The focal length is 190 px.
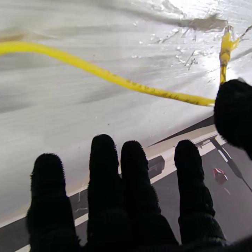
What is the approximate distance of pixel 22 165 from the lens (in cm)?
21.6

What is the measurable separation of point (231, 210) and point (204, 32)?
611 mm

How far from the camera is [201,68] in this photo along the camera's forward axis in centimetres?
22.8

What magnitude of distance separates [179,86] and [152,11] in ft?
0.478

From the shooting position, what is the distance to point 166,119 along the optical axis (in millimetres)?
367

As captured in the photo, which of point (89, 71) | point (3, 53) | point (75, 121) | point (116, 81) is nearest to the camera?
point (3, 53)

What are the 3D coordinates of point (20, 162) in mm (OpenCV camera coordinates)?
(-101, 35, 204)

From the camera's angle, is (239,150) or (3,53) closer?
(3,53)

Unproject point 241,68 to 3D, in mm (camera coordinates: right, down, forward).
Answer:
(216, -107, 328)

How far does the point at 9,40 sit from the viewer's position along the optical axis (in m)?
0.091

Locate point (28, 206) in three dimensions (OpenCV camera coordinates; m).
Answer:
(-0.181, 0.153, 0.395)

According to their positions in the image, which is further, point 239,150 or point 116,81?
point 239,150

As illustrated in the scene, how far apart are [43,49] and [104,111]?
10.1 cm

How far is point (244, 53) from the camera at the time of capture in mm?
265

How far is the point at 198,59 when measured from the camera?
0.199 metres

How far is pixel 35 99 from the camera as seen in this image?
133mm

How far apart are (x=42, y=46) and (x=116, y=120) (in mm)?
141

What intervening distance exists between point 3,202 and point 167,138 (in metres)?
0.448

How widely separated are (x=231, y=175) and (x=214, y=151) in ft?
0.351

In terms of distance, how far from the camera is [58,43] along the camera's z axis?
10.3 centimetres

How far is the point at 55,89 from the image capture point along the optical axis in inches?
5.25

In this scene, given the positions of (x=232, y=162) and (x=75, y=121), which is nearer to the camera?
(x=75, y=121)

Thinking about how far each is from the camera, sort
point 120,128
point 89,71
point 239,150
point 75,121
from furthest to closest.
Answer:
point 239,150 → point 120,128 → point 75,121 → point 89,71
